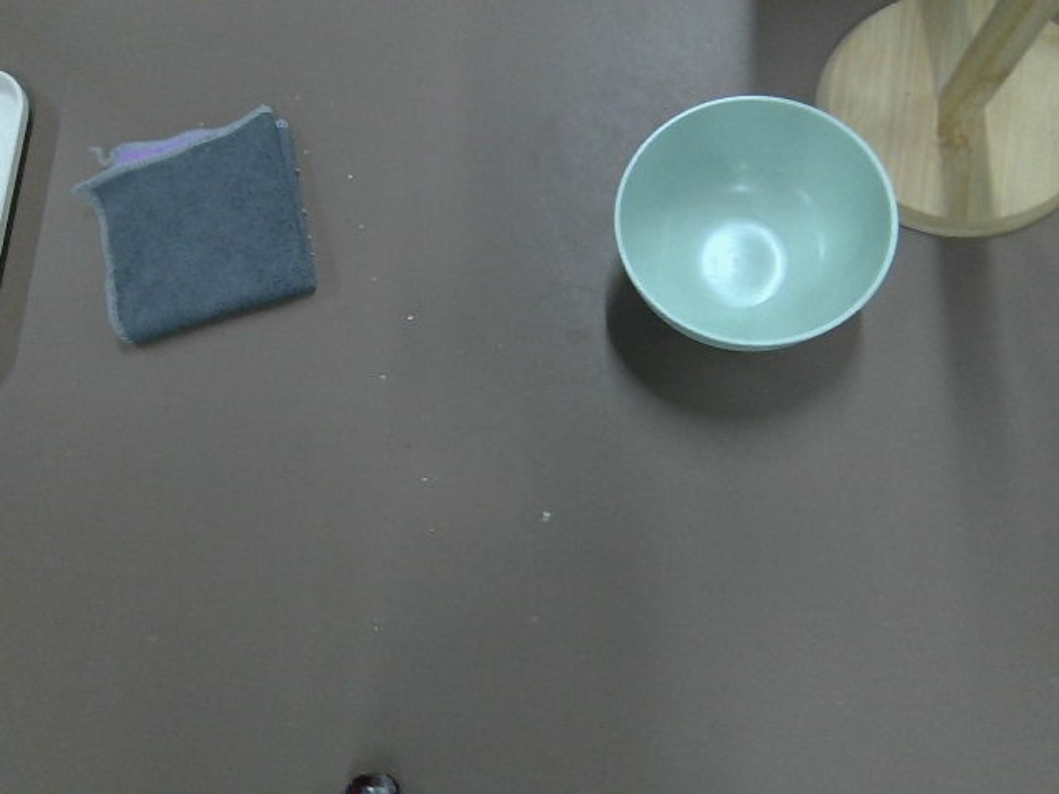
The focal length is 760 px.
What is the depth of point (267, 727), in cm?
39.7
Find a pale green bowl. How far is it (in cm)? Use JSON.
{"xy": [755, 207], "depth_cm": 41.7}
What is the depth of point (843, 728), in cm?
36.4
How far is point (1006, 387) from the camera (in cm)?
39.3
